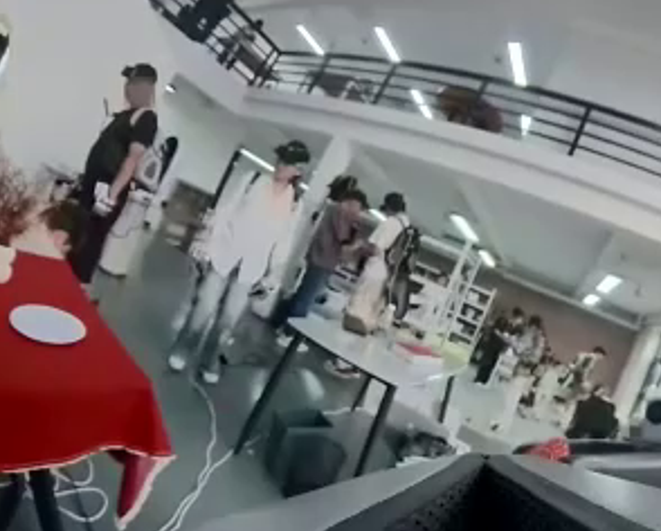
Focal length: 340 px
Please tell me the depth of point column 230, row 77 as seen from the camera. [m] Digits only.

5.190

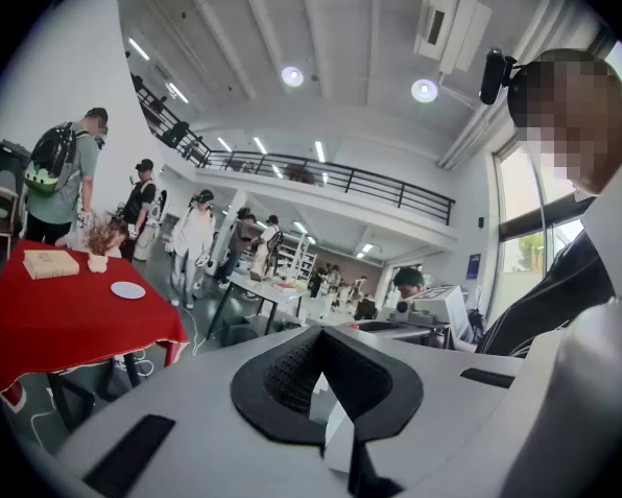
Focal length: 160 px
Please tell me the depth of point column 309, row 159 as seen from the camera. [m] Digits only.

3.901

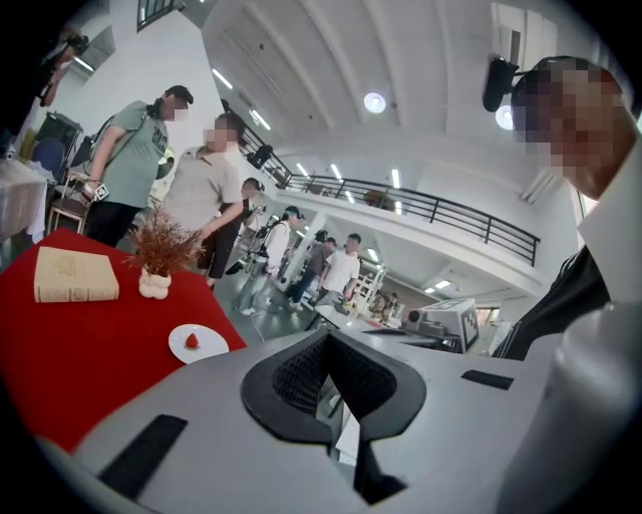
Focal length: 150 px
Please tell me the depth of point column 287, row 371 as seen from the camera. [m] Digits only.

0.065

